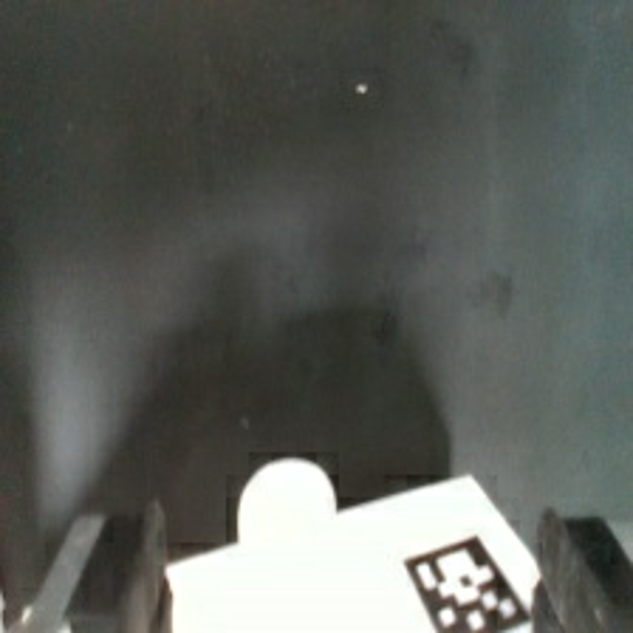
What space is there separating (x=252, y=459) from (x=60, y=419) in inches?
1.74

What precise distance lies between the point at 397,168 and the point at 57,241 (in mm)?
80

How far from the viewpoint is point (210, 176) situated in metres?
0.104

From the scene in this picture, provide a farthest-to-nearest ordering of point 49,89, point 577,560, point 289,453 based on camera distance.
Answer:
point 289,453 → point 49,89 → point 577,560

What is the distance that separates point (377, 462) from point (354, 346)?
2.1cm

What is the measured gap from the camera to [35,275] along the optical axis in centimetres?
9.7

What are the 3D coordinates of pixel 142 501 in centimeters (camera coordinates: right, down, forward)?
(-4.3, 2.6, 10.9)

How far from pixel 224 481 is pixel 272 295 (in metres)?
0.029

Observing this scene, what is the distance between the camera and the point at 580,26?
12.5 centimetres

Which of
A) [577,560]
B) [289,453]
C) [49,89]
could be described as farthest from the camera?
[289,453]

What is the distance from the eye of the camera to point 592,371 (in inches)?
5.53

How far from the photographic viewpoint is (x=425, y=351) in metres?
0.124

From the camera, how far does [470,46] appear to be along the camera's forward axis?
4.59 inches

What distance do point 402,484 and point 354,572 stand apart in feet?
0.094

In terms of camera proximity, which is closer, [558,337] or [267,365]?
[267,365]

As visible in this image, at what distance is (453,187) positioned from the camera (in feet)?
0.395

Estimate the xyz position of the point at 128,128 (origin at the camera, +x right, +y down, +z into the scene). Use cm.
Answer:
(-4.2, -2.3, 9.8)

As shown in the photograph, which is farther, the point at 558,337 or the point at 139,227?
the point at 558,337

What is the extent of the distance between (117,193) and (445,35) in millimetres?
82

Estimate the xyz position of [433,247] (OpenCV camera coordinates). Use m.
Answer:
(0.031, -0.010, 0.121)

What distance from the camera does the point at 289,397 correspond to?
0.115 meters

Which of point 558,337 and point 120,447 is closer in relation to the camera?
point 120,447

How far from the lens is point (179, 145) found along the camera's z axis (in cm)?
10.1
